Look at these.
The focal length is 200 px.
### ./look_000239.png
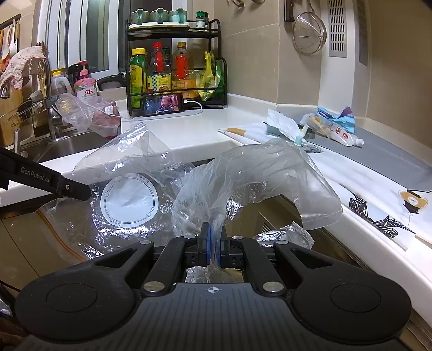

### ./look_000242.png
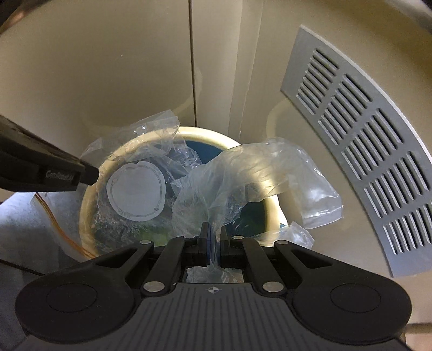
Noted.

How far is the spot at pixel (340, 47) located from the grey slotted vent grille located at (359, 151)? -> Approx. 8.9 cm.
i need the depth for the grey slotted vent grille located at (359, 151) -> Approx. 14.0 cm.
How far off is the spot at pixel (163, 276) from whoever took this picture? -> Approx. 6.2 cm.
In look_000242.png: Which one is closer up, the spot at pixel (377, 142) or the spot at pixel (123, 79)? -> The spot at pixel (377, 142).
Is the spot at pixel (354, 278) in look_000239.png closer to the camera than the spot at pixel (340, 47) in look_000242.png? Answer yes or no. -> Yes.
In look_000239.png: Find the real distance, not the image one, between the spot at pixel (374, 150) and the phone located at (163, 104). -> Approx. 73.3 cm.
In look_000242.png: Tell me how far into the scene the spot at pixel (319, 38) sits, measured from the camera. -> Approx. 12.0 cm.
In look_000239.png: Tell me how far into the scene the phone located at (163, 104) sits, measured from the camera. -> Approx. 73.1 cm.
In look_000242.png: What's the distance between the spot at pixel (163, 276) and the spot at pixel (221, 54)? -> Approx. 23.1 cm.
